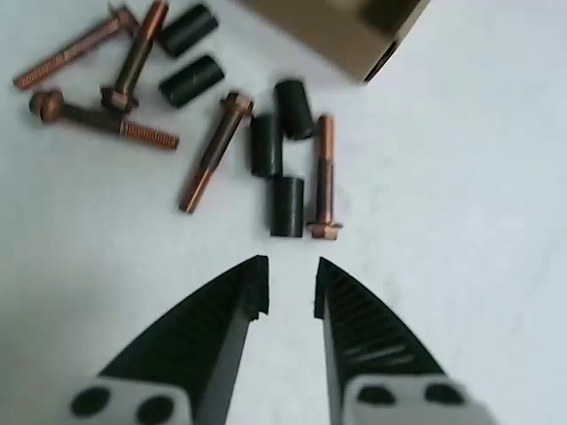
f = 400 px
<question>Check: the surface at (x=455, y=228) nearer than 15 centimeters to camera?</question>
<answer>no</answer>
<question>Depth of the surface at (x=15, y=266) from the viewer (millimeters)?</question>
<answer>Maybe 204 millimeters.</answer>
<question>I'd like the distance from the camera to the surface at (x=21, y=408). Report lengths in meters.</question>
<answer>0.199 meters, roughly.</answer>
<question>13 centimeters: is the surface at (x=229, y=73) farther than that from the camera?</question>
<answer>yes</answer>
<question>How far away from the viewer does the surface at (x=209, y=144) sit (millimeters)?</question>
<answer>218 millimeters from the camera.</answer>
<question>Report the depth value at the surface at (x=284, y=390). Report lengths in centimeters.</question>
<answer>Roughly 21.8 centimeters from the viewpoint.</answer>
